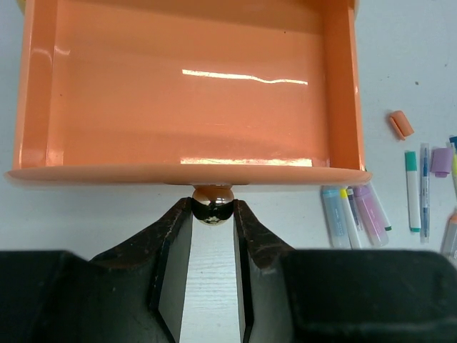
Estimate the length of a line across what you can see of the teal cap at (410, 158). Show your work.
Real size ≈ 3.0 cm
Opposite edges: (410, 151), (411, 170)
Size in pixels = √((411 − 410)² + (170 − 151)²) = 19 px
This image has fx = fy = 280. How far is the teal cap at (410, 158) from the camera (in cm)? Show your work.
Depth = focal length × real size ÷ size in pixels = 280 × 3.0 ÷ 19 = 44.2 cm
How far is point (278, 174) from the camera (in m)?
0.13
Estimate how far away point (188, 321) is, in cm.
33.8
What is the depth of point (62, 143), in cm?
16.7
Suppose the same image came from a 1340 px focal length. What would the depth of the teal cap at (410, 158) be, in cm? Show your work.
Depth = focal length × real size ÷ size in pixels = 1340 × 3.0 ÷ 19 = 211.6 cm
